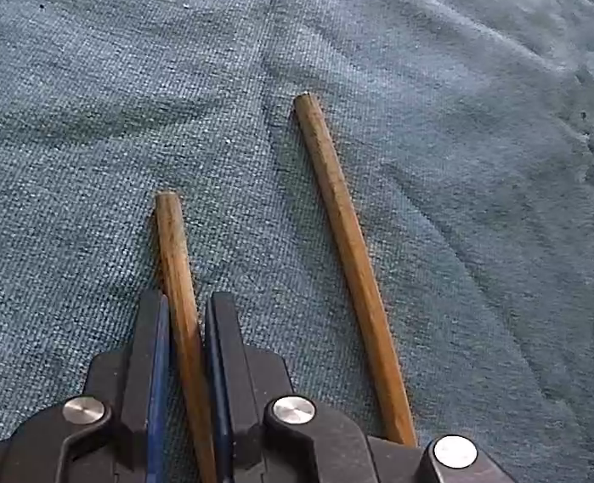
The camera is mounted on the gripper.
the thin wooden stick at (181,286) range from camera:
126 mm
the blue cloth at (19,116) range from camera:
128 mm
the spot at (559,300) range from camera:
181 mm
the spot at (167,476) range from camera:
113 mm
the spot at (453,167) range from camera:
182 mm
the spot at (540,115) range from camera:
216 mm
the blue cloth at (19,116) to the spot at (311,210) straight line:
89 mm
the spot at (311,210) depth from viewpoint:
154 mm
